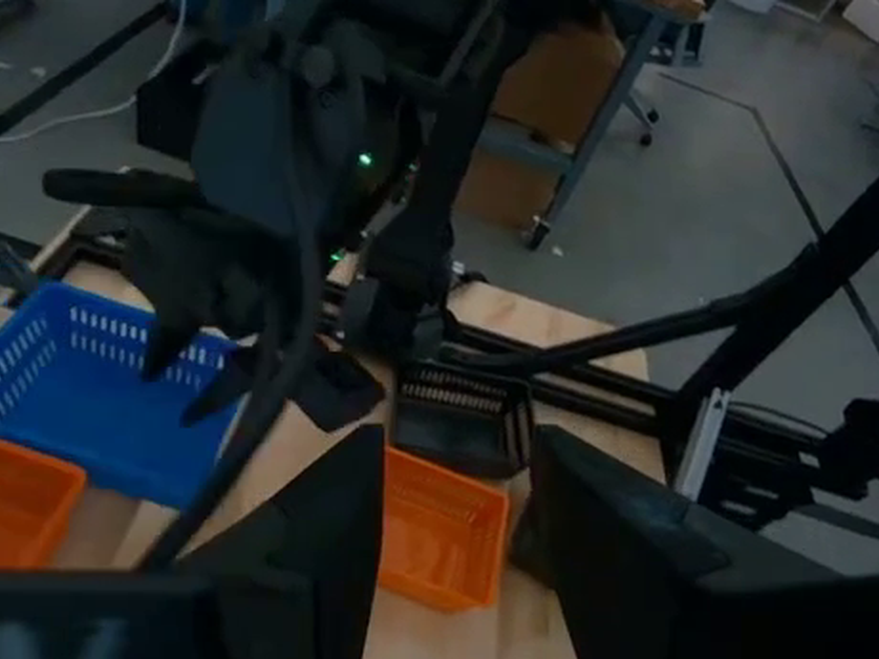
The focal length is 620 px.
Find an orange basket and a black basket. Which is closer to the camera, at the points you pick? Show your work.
Orange basket: at (446, 512), depth: about 60.4 cm
Black basket: at (463, 411), depth: about 70.8 cm
Compare the depths: 60.4 < 70.8
Closer to the camera: orange basket
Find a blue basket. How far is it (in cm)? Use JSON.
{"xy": [50, 390], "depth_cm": 42.1}
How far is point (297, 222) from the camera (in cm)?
22.2
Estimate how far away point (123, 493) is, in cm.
39.1
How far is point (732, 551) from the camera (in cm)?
6.3
